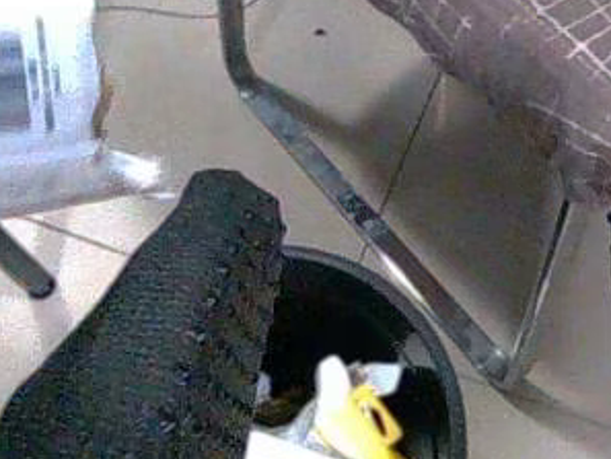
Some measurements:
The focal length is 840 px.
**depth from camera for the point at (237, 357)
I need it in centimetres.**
approximately 8.0 centimetres

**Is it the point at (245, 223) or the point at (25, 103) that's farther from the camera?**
the point at (25, 103)

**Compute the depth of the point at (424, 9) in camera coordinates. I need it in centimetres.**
approximately 46.5 centimetres

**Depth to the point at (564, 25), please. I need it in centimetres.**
approximately 42.1 centimetres

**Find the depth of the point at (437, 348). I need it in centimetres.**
approximately 53.6 centimetres

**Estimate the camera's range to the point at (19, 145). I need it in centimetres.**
approximately 24.5 centimetres

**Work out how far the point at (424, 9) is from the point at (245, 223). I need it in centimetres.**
approximately 40.1 centimetres

